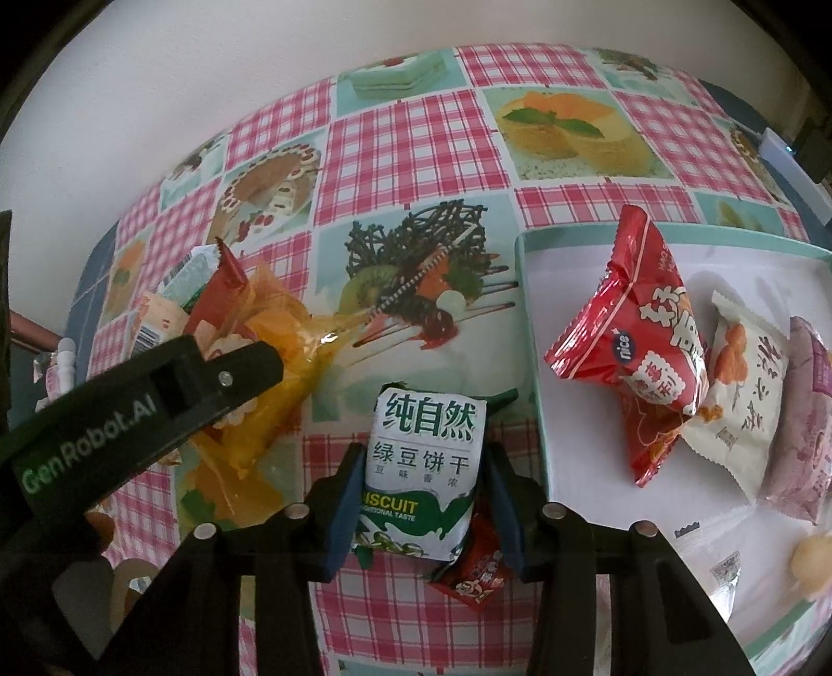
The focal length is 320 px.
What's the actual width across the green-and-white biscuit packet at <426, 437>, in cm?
about 3.8 centimeters
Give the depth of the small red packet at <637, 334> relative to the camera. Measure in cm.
about 7.9 centimeters
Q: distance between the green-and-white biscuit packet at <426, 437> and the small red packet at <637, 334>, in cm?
about 7.6 centimeters
